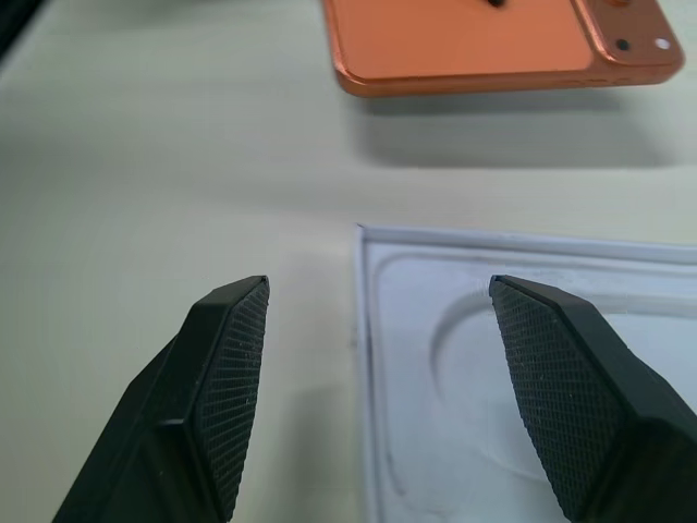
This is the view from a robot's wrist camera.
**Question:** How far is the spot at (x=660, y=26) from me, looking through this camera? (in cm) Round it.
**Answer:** Close to 20 cm.

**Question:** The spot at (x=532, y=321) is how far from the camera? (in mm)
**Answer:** Depth: 82 mm.

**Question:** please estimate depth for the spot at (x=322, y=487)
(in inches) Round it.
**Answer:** 4 in or so.

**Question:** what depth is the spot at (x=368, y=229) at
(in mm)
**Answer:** About 165 mm from the camera.

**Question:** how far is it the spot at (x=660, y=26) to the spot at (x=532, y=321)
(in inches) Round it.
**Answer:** 8 in

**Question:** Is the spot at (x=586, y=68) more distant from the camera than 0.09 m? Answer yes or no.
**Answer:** yes

